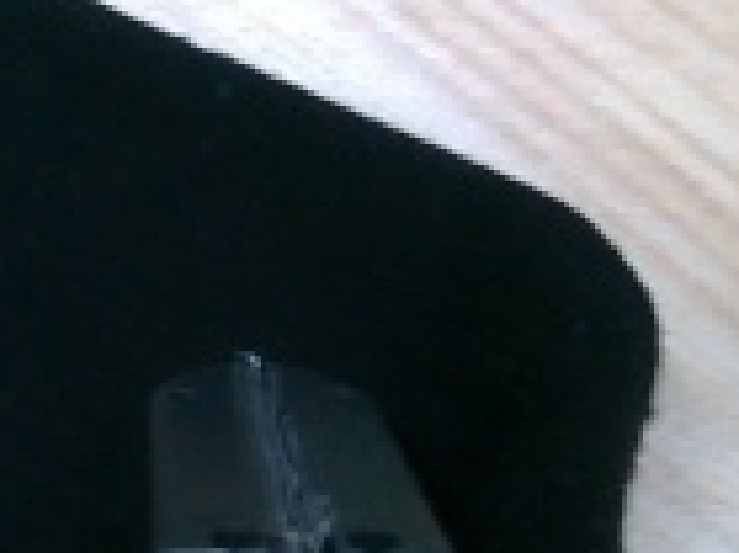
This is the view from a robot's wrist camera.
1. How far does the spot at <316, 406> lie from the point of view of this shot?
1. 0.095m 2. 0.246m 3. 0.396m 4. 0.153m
1. 0.095m
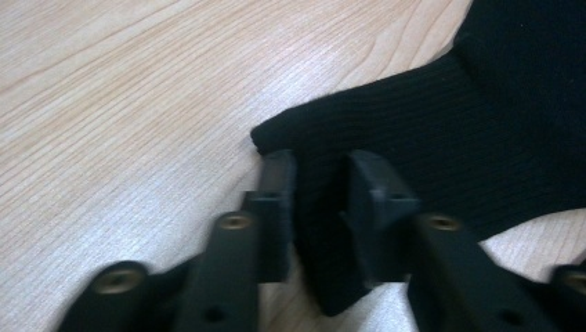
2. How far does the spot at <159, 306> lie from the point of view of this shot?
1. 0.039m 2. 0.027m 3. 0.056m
3. 0.056m
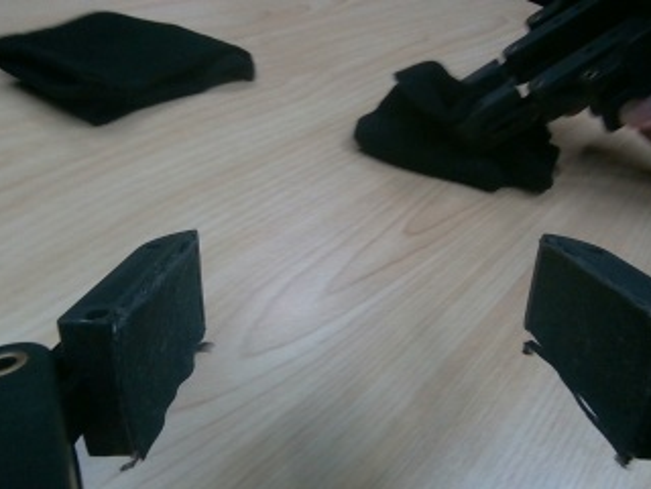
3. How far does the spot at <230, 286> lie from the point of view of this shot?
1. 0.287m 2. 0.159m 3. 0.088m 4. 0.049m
2. 0.159m
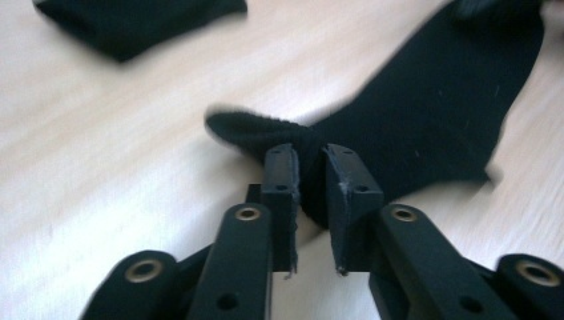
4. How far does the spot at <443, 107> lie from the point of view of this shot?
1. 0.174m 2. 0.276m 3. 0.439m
1. 0.174m
